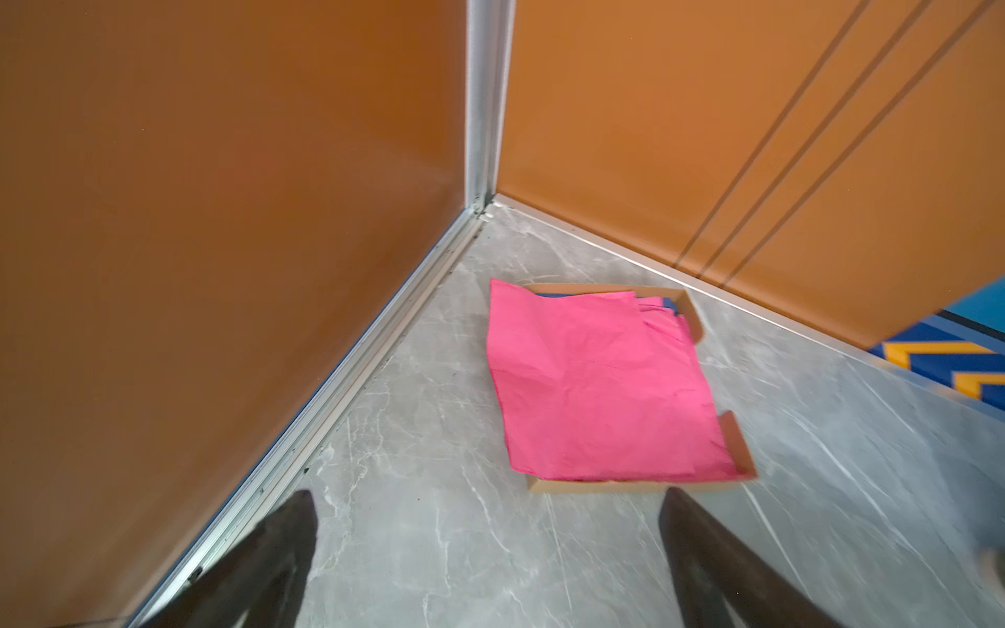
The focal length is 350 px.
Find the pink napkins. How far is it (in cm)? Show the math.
Location: (597, 380)
Edges: (620, 285), (622, 492)
Apparent size = sqrt((622 - 620)^2 + (492 - 285)^2) = 207 px
Actual size ≈ 22.2 cm
Distance from the camera = focal length * actual size / apparent size = 350 * 22.2 / 207 = 37.5 cm
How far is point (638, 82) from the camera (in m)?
0.410
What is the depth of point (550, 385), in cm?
37.3
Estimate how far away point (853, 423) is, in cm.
41.9
